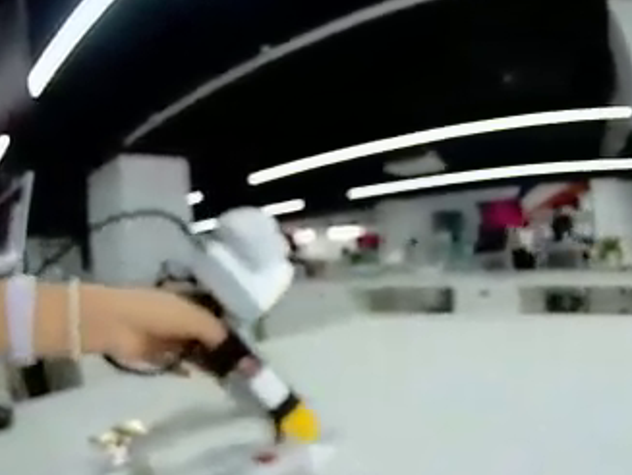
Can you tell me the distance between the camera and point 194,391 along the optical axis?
52.4 cm

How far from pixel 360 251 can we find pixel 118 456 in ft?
15.923

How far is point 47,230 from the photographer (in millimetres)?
3798

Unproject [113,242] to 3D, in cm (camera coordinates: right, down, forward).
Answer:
(-178.0, -0.9, 332.5)

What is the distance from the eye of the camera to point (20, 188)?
0.728 metres

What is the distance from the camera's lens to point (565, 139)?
14.235 ft

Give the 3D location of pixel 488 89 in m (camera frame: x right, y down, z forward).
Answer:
(1.813, -1.601, 3.851)

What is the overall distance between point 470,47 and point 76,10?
3.009 m

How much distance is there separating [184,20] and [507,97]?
128.13 inches

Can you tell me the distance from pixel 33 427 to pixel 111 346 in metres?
0.266

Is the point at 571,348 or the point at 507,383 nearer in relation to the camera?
the point at 507,383

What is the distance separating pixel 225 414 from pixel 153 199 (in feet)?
12.245

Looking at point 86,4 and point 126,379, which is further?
point 86,4

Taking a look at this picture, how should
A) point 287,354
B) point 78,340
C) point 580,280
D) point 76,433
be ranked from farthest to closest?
point 580,280 → point 287,354 → point 76,433 → point 78,340

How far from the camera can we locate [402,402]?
1.401ft

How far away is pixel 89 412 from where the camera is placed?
0.432 m

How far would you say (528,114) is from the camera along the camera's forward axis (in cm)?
413.9

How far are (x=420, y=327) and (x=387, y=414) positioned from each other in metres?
0.535

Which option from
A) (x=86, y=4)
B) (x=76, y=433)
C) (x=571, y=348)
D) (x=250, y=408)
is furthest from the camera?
(x=86, y=4)

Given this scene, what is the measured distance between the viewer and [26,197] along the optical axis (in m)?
0.711

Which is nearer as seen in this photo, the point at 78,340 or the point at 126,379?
the point at 78,340

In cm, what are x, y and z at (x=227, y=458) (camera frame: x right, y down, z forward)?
(-6.1, 15.7, 25.6)

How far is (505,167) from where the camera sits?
4642 mm
